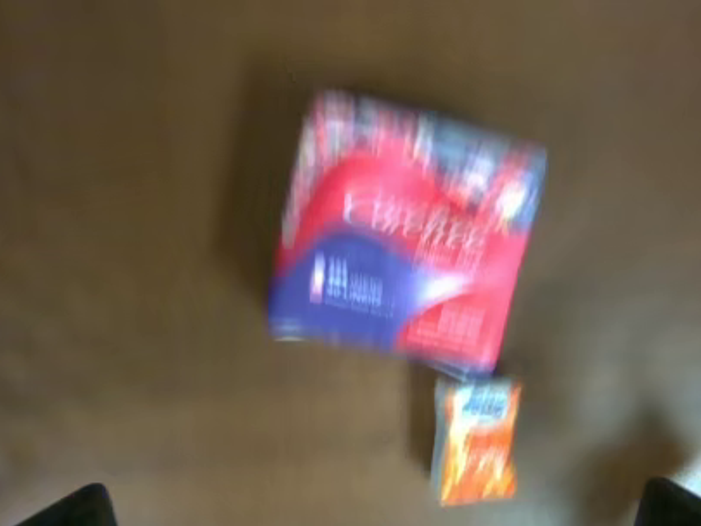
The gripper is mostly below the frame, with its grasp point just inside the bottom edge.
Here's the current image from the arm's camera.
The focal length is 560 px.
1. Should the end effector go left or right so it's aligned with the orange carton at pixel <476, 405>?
Right for the orange carton at pixel <476, 405>.
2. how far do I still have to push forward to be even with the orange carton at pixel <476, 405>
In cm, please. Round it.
That'd be 21 cm.
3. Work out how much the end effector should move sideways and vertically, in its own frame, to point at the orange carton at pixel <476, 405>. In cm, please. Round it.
It's 6 cm to the right and 13 cm down in the gripper's frame.
